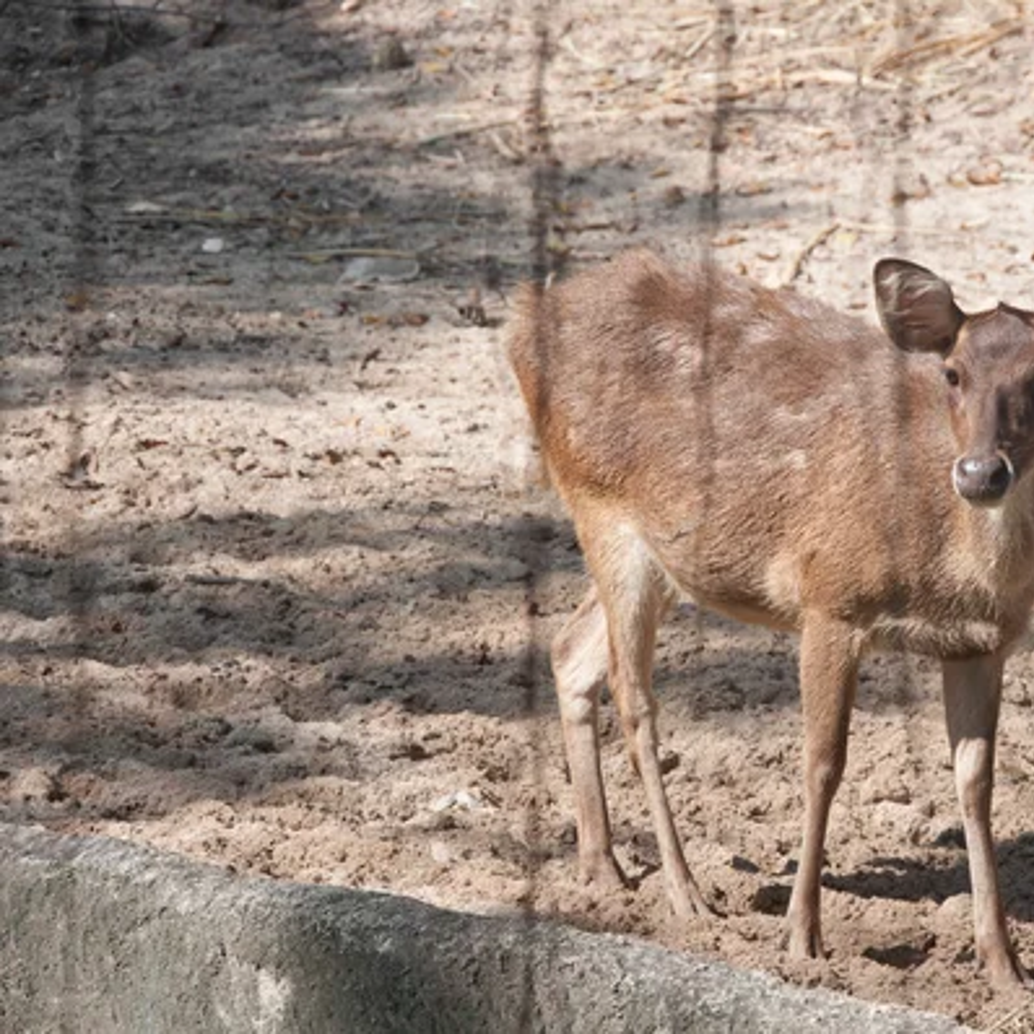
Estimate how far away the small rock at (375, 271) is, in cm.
2012.5
